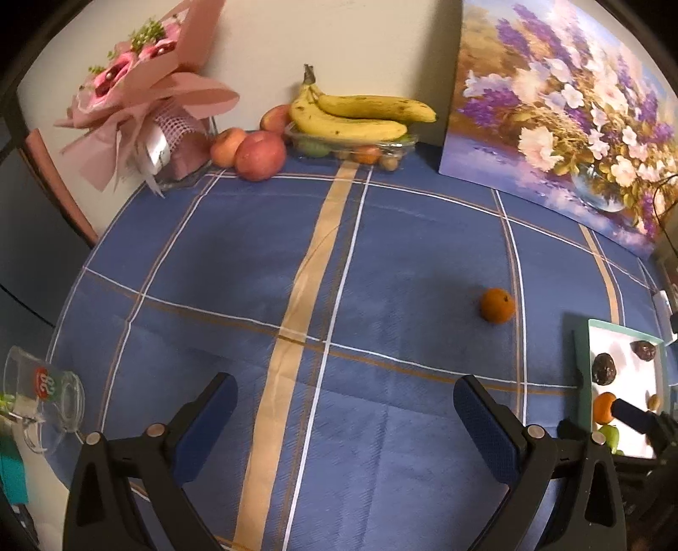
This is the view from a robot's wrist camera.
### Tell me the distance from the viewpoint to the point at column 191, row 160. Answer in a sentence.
The estimated depth of the point at column 191, row 160 from the camera is 0.318 m.

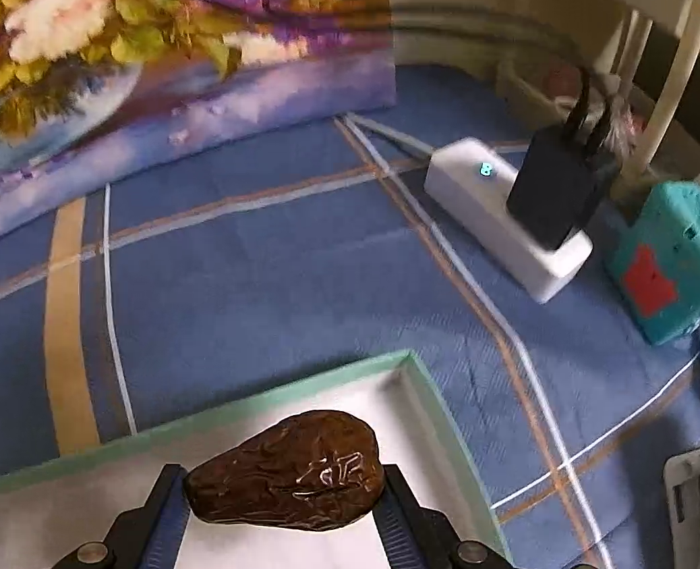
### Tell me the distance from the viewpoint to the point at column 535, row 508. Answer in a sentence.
The estimated depth of the point at column 535, row 508 from the camera is 0.164 m.

